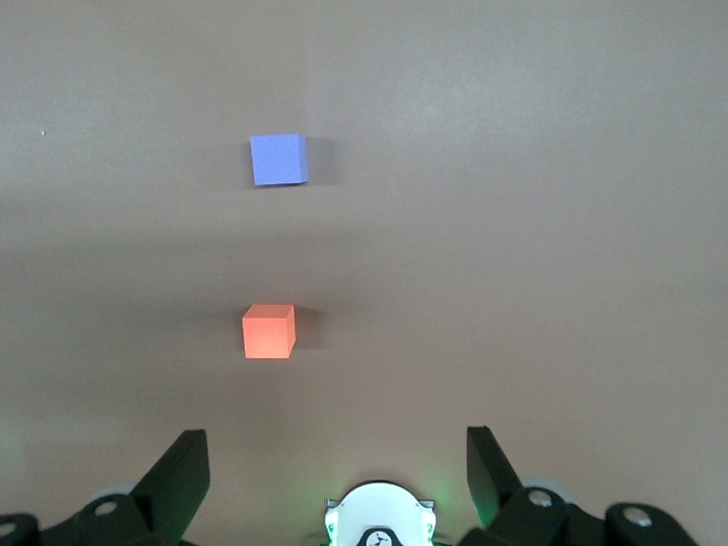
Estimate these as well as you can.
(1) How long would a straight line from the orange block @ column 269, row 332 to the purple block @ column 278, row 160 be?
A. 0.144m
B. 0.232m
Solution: B
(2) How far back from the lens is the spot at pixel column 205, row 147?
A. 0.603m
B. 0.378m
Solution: A
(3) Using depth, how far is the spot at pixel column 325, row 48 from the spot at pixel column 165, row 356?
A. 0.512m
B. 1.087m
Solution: A
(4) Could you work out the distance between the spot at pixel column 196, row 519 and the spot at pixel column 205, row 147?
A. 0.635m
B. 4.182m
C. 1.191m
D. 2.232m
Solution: A
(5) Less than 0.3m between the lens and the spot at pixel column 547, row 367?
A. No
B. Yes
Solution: A
